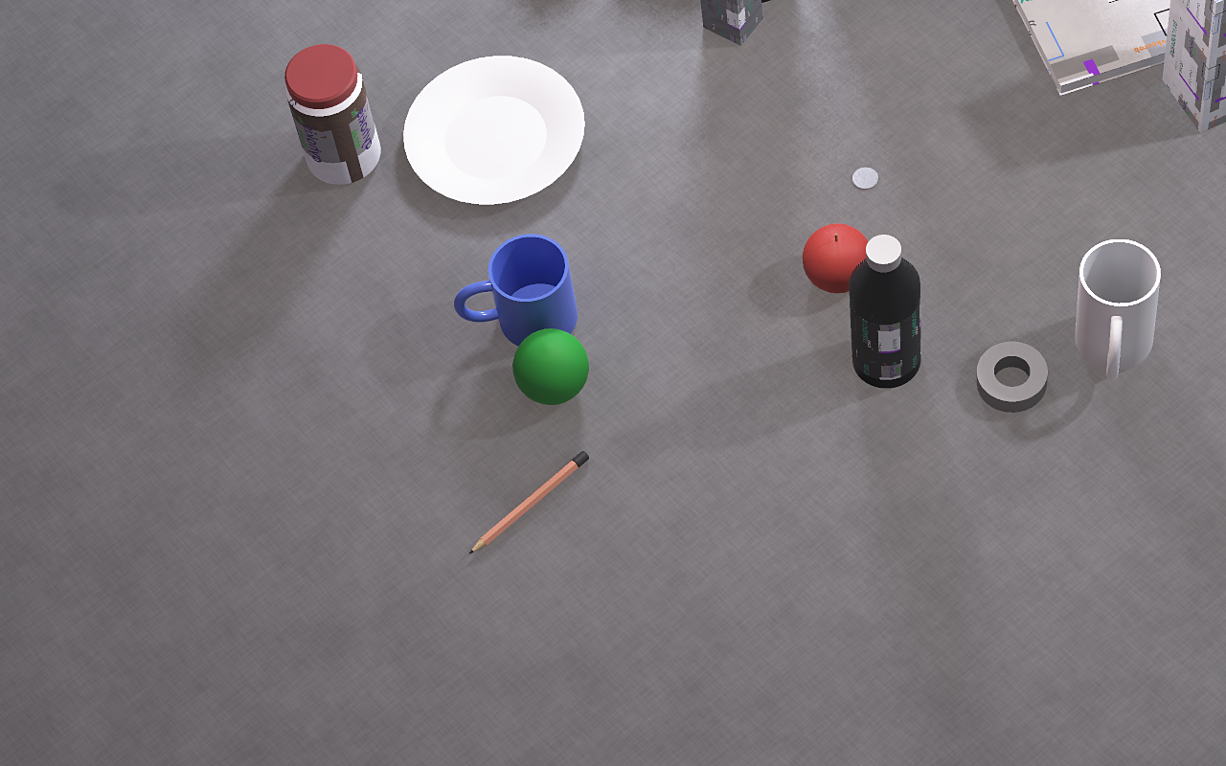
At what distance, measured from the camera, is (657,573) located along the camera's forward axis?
2.672 m

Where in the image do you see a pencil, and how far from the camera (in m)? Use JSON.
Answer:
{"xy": [531, 501], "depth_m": 2.710}

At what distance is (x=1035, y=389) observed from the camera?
106.72 inches

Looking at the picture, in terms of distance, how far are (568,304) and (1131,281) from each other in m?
0.502

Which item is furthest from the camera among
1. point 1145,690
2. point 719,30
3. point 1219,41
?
point 719,30

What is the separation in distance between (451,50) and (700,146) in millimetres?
274

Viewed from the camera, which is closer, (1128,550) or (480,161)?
(1128,550)

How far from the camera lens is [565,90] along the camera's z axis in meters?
2.930

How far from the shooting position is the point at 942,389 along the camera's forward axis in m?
2.741

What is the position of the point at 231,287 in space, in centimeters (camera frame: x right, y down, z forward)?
(-35.6, -8.9, 286.7)

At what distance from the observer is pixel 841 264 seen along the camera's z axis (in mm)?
2758

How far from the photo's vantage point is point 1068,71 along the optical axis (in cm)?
288.8

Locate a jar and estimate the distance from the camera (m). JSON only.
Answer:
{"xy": [331, 114], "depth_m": 2.816}

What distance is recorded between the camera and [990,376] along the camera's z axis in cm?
272.1

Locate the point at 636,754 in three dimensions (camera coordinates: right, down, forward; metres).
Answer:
(0.020, 0.312, 2.585)

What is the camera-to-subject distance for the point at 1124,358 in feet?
8.916

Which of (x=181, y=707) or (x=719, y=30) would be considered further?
(x=719, y=30)

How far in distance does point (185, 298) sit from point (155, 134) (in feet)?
0.640

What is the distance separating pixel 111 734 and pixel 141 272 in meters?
0.475
